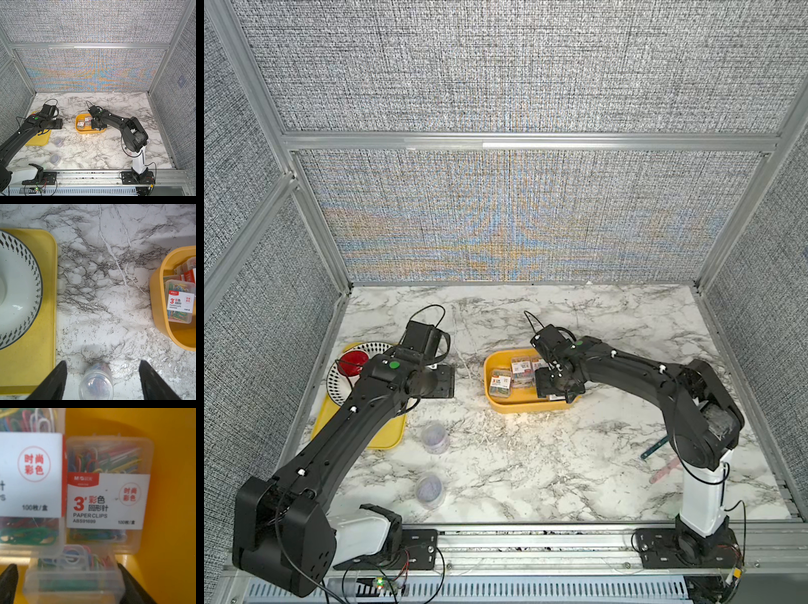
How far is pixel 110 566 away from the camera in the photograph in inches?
3.23

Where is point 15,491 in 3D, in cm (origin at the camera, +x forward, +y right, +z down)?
(5.5, -3.5, -0.6)

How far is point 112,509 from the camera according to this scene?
89mm

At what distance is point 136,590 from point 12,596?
64mm

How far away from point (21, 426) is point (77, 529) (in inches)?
2.51

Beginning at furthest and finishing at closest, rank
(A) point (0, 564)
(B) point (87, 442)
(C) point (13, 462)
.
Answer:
(A) point (0, 564) > (B) point (87, 442) > (C) point (13, 462)

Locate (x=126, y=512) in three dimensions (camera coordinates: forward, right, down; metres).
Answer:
(0.092, 0.016, 0.003)

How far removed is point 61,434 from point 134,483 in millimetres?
51

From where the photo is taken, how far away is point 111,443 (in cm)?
8.4

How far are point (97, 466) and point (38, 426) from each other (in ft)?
0.13

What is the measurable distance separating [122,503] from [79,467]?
0.106 feet

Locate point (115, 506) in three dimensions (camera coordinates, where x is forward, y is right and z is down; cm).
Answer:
(8.9, 0.9, 0.0)

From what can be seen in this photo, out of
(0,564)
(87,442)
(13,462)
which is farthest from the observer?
(0,564)

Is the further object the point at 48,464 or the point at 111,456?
the point at 111,456

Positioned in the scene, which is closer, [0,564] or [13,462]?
[13,462]

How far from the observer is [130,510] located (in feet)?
0.30

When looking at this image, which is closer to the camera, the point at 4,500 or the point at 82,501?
the point at 4,500

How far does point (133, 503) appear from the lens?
0.09m

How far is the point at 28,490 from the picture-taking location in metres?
0.06

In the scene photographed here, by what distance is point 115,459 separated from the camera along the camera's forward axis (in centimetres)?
8.6

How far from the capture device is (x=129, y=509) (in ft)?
0.30

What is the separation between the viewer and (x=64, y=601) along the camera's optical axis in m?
0.07

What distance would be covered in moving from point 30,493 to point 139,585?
0.228 ft
